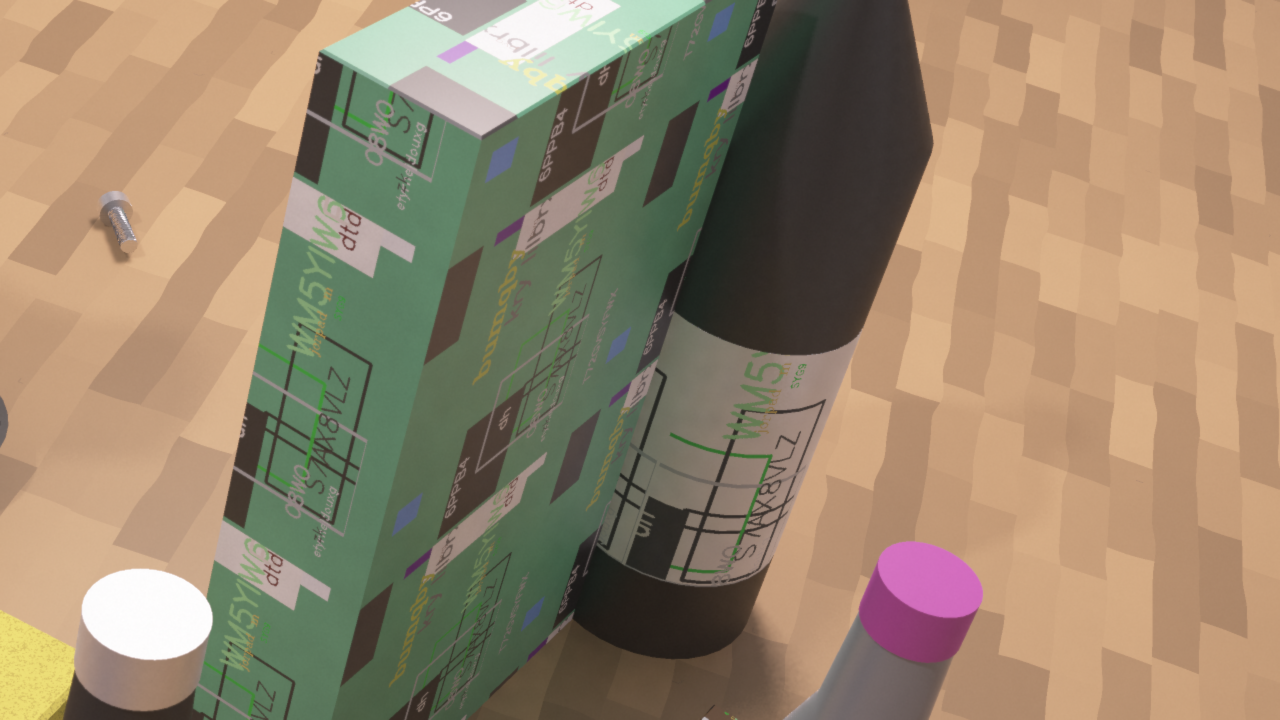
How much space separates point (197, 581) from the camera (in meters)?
0.887

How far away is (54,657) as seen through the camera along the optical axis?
0.797 m

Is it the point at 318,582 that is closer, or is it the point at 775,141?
the point at 318,582

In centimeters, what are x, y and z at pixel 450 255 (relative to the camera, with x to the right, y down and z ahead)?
(-5.2, -2.8, 62.7)

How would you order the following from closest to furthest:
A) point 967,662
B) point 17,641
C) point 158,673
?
point 158,673, point 17,641, point 967,662

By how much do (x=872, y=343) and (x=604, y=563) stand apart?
0.287 m

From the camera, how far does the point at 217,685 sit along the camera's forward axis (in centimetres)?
75.1

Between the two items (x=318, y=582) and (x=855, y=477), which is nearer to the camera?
(x=318, y=582)

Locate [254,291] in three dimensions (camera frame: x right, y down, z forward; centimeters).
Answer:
(-17.5, -3.1, 104.5)

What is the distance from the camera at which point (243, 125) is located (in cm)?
115.3

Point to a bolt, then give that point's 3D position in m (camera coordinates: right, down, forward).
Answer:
(118, 218), at (-0.236, -0.064, 1.043)

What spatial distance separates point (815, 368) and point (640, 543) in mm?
103

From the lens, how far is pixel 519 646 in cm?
87.7

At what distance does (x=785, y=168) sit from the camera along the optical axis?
789 millimetres

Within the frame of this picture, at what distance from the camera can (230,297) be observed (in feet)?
3.401

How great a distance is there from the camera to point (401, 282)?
640mm

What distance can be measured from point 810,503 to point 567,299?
0.326 meters

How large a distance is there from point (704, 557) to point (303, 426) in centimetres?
24.8
